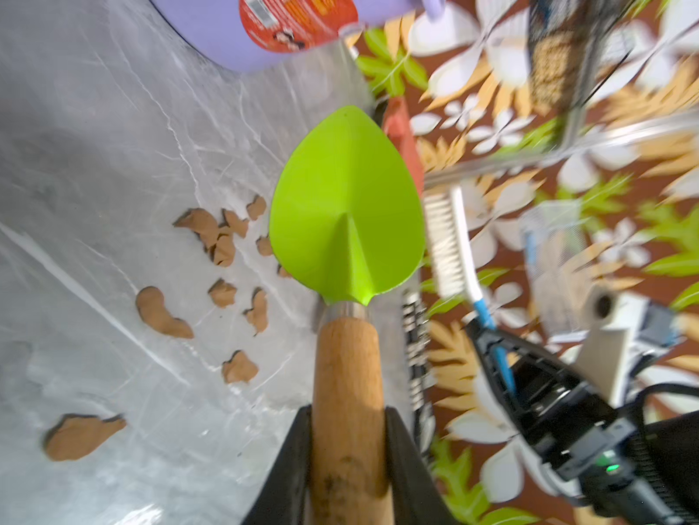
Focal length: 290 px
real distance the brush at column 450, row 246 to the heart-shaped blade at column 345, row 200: 5.2 inches.
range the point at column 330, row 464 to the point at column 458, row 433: 31.4 inches.
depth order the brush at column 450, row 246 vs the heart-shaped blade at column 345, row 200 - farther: The brush.
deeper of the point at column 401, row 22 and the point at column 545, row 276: The point at column 545, row 276.
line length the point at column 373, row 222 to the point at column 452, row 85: 25.0 inches.
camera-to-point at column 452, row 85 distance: 24.8 inches.
